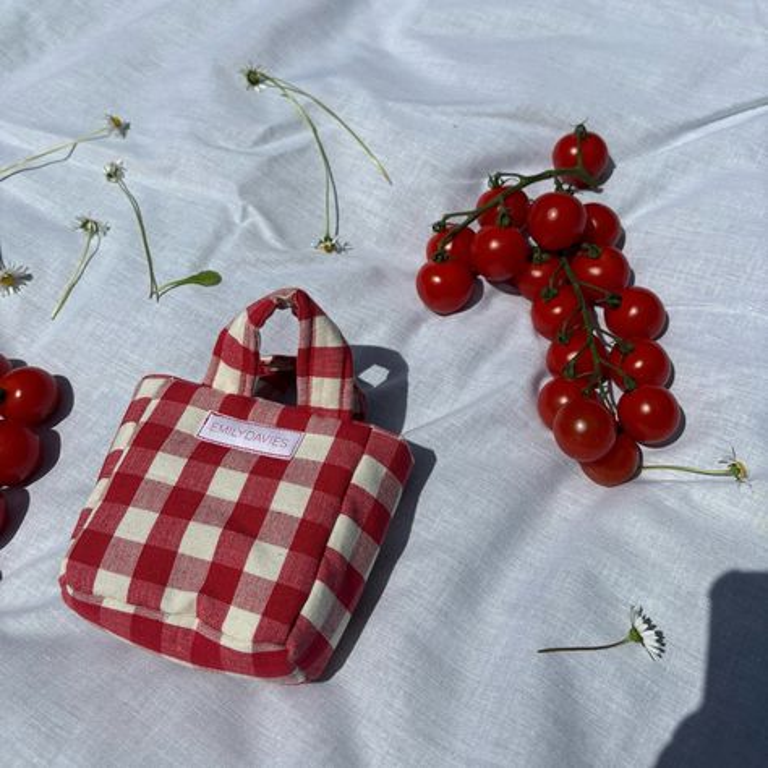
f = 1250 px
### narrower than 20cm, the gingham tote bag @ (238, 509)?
yes

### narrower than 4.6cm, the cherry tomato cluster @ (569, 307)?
no

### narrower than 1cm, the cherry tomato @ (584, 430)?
no

